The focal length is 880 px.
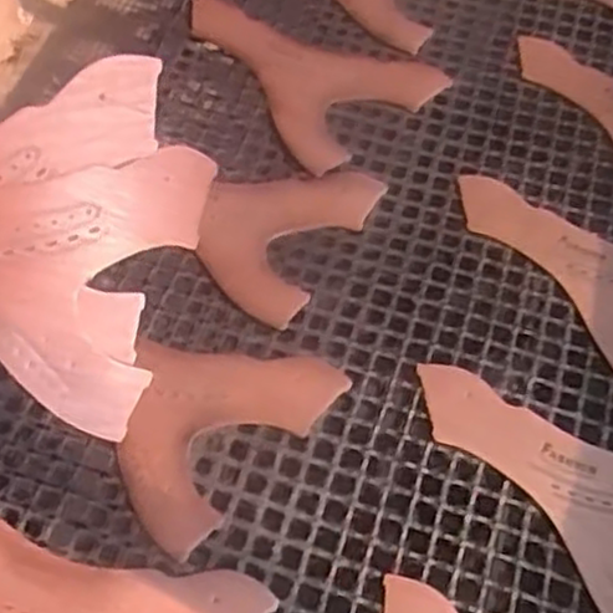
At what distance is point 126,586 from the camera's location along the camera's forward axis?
0.522 meters

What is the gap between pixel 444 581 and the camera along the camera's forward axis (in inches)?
21.10

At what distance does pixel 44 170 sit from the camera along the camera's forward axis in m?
0.425

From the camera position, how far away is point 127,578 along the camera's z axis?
1.722 ft

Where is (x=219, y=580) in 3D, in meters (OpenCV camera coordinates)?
(-0.052, 0.160, 0.529)

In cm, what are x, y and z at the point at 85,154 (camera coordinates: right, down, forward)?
(-11.2, -7.6, 43.0)

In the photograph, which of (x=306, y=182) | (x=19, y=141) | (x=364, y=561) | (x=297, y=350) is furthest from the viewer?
(x=306, y=182)

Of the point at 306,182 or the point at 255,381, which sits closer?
the point at 255,381

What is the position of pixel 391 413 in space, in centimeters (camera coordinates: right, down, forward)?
(5.4, 6.9, 58.6)

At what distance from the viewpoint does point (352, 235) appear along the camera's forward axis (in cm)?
65.7

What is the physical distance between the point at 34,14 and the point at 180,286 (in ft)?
4.326

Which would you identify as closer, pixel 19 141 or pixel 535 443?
pixel 19 141

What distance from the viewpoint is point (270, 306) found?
61.0cm

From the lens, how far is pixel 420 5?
2.606 feet

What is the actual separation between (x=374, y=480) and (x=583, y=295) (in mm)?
214

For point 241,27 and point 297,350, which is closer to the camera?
point 297,350

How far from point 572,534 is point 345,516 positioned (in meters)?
0.137

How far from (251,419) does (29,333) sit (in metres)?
0.188

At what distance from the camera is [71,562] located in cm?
52.8

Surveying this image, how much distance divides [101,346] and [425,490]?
235mm

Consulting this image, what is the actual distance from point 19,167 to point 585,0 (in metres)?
0.607

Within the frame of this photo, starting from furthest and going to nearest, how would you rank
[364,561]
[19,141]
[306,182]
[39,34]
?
[39,34] > [306,182] > [364,561] > [19,141]

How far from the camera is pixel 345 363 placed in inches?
23.56
